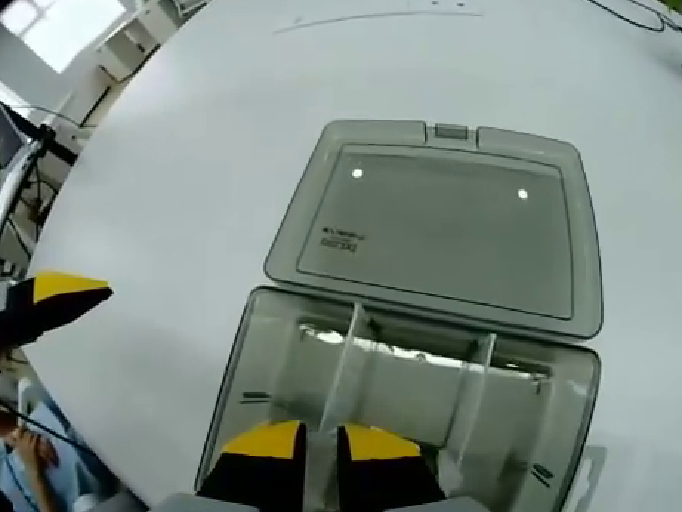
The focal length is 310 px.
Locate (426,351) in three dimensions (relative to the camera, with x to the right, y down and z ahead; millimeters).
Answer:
(44, 48, 149)

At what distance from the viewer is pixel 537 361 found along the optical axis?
119mm

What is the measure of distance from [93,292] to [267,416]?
117 mm

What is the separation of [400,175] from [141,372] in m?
0.236

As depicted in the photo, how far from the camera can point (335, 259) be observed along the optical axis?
155 millimetres

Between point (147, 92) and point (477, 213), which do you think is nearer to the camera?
point (477, 213)

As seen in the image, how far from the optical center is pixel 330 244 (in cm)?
15.9

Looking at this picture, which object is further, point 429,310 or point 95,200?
point 95,200

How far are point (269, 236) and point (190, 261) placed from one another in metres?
0.073

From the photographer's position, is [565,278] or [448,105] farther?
[448,105]

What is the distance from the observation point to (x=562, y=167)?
0.141 meters

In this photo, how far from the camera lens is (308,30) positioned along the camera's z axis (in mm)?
334

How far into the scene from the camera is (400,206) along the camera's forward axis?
0.162 m

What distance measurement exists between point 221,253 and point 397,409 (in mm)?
159

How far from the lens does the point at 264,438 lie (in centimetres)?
8.8

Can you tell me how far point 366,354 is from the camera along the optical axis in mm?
158

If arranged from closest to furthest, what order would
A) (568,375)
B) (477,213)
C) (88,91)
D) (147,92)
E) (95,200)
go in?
(568,375), (477,213), (95,200), (147,92), (88,91)

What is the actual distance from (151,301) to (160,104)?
0.341 metres

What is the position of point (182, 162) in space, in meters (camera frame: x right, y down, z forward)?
(-0.162, -0.101, 0.286)

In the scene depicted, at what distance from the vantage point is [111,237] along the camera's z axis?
0.283 meters

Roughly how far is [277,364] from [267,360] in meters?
0.013

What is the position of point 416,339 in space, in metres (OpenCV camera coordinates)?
(0.038, 0.041, 0.147)

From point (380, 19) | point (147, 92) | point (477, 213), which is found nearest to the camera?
point (477, 213)
